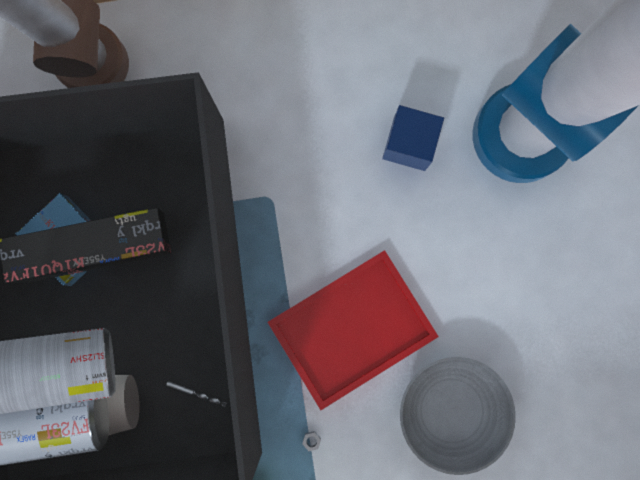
What's the distance to the bowl at 457,416 from the camera position?
A) 78.0 cm
B) 42.2 cm
Answer: A
How far does the tray at 352,330 lie from the point of view of this shot?
A) 78.8 cm
B) 168.0 cm
C) 358.2 cm
Answer: A
Pixel 102,46 is how far from the camera?
A) 123.6 cm
B) 77.5 cm
Answer: B
Distance of the bowl at 457,416 relative to pixel 62,122?
A) 55.7 cm
B) 105.1 cm
C) 29.5 cm
Answer: A
